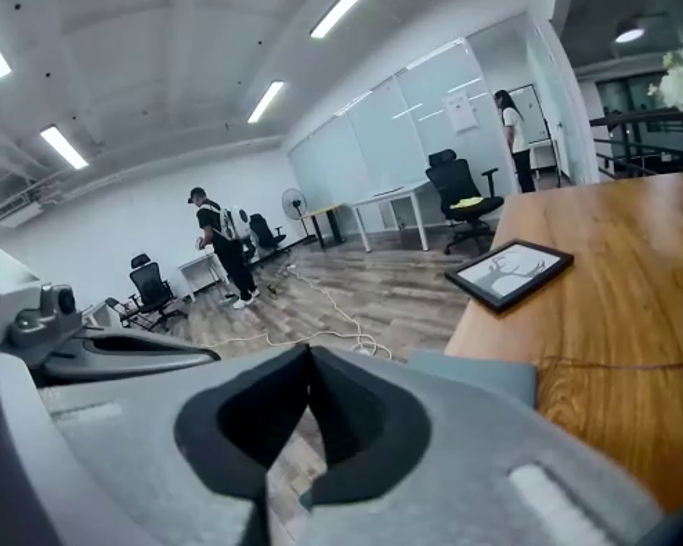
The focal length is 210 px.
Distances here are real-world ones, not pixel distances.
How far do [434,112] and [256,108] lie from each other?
9.359 ft

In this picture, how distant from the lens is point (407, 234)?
3262 mm

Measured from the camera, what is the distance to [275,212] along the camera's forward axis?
4569mm

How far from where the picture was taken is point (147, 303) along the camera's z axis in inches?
98.76

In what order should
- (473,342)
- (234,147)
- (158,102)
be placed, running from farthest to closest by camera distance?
(234,147) → (158,102) → (473,342)

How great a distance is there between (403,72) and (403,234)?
96.94 inches

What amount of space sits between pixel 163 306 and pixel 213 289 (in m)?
1.181

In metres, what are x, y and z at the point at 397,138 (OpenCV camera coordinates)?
(0.923, -2.009, 2.812)

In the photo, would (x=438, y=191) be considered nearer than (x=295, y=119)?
Yes

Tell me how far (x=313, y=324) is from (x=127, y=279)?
3.893m

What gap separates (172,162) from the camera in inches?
116.67

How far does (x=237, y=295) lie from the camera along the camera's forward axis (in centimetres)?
306.3

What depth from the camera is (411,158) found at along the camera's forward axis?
2.839 metres

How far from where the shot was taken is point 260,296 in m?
2.817

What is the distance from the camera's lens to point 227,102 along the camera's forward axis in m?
2.984

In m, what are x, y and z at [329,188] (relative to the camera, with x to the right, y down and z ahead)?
(-0.215, -1.757, 4.138)

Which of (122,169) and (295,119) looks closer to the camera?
(122,169)
